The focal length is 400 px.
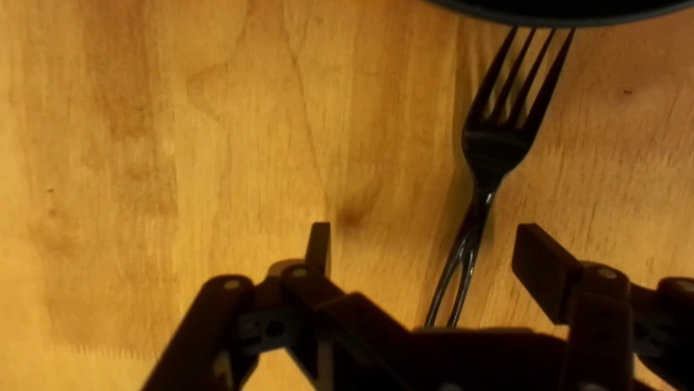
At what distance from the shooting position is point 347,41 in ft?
0.526

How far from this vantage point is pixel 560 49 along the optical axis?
0.153 meters

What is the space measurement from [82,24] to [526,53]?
7.17 inches

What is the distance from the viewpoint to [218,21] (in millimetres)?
162

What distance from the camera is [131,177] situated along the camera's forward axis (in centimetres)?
18.1

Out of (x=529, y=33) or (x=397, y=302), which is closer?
(x=529, y=33)

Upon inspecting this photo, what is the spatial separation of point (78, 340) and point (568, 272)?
0.748ft

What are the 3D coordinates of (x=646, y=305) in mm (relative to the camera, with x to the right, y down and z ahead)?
(84, 30, 113)

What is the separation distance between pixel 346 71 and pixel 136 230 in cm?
12.2

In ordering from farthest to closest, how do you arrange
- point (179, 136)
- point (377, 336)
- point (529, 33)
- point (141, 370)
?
point (141, 370) > point (179, 136) > point (529, 33) > point (377, 336)

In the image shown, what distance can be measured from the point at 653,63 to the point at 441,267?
11.5cm

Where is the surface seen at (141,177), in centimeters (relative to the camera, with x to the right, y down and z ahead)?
(-9.4, -0.9, 18.1)

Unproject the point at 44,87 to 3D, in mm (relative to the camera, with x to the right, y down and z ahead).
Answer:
(-133, -48, 174)

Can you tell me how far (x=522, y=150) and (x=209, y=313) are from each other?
13.0 cm

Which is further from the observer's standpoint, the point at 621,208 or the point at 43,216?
the point at 43,216

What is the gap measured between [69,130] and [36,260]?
6.9cm

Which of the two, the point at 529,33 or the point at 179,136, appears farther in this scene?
the point at 179,136

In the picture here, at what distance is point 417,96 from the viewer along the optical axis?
16.3 centimetres

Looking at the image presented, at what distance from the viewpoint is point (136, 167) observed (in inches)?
7.08

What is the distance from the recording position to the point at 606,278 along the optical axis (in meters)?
0.116

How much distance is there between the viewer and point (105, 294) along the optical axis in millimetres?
197

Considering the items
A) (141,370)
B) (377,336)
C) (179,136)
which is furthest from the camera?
(141,370)

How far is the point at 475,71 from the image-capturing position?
0.523 feet
